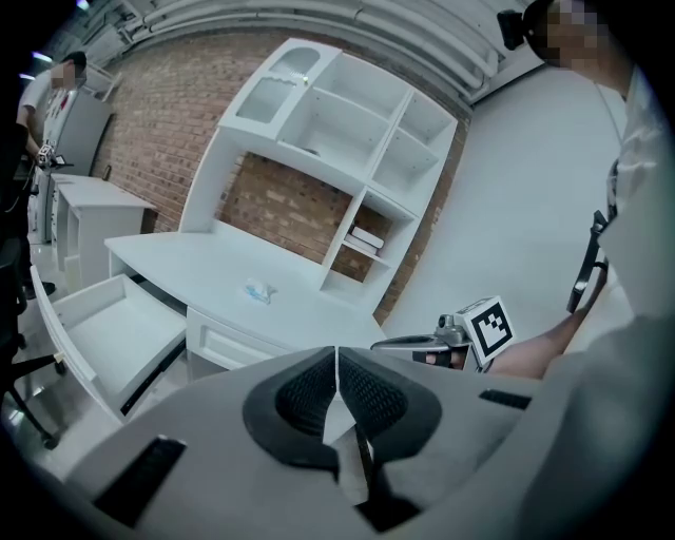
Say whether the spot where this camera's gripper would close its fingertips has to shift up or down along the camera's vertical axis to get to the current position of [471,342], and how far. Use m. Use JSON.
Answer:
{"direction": "down", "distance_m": 0.032}

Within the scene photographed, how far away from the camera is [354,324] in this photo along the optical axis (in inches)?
22.59

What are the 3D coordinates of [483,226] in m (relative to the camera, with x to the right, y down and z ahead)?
(0.763, -0.229, 0.651)

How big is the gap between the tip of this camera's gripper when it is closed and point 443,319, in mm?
195

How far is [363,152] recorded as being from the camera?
30.31 inches

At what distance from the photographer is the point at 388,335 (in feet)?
3.367

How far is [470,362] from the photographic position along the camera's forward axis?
140 mm

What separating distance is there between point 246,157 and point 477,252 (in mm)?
1373

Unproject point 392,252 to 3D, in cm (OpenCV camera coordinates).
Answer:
(26.7, -8.4, 74.7)

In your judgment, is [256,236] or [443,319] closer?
[443,319]

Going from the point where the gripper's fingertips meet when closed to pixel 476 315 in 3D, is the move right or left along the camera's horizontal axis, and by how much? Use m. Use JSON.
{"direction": "right", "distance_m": 0.160}

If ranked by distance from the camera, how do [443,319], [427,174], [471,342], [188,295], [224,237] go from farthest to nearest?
[224,237] → [427,174] → [188,295] → [443,319] → [471,342]

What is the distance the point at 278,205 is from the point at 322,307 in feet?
2.109

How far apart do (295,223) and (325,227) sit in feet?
0.567

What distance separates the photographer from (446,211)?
92.7 centimetres

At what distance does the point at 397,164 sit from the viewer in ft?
2.602

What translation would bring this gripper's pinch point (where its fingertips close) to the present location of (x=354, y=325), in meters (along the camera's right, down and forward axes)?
(0.056, 0.149, 0.454)

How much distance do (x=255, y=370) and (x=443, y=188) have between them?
4.349ft

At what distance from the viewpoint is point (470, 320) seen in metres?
0.156

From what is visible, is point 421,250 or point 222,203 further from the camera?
point 421,250

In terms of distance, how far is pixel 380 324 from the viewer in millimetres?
1116

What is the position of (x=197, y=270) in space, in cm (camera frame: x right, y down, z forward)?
(-41.6, 0.2, 38.9)

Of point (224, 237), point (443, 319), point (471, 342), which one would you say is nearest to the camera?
point (471, 342)

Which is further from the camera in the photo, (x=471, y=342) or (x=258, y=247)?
(x=258, y=247)

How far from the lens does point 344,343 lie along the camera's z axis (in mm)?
430

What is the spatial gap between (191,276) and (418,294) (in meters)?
1.091

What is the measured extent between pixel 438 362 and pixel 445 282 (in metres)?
0.777
